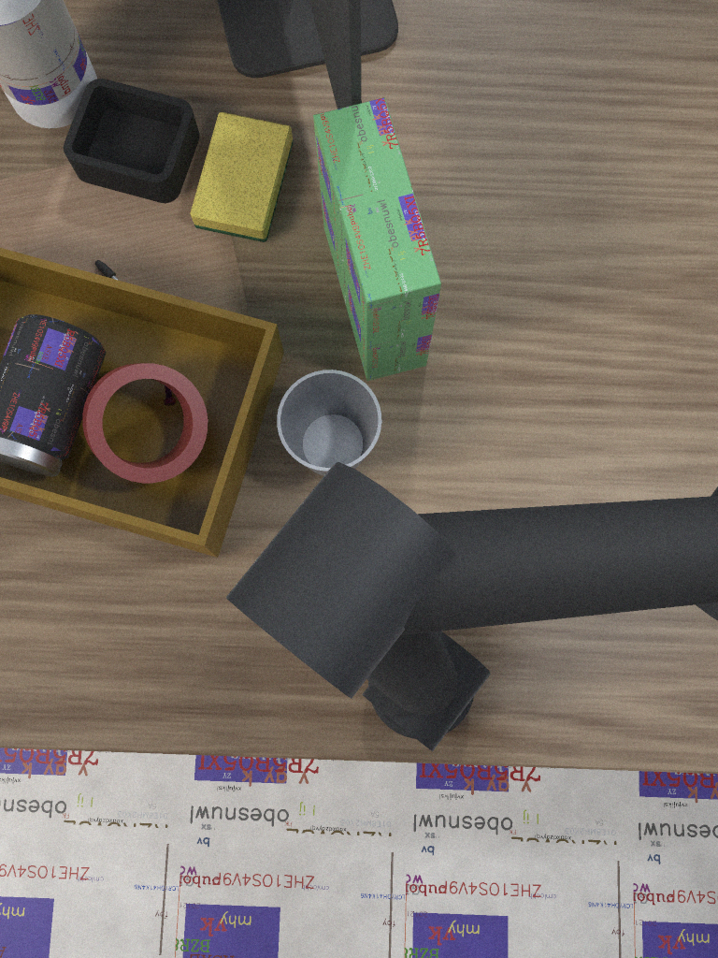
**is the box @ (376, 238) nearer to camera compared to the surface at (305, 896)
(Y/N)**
Y

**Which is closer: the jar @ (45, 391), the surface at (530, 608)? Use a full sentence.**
When the jar @ (45, 391) and the surface at (530, 608) are compared by distance to the camera, the closer is the surface at (530, 608).

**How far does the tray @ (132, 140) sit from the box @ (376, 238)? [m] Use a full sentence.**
The 3D distance between the box @ (376, 238) and the tray @ (132, 140) comes to 0.359 metres.

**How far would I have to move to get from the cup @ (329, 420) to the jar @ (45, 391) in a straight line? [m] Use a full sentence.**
Between the cup @ (329, 420) and the jar @ (45, 391), the distance is 0.249 metres.

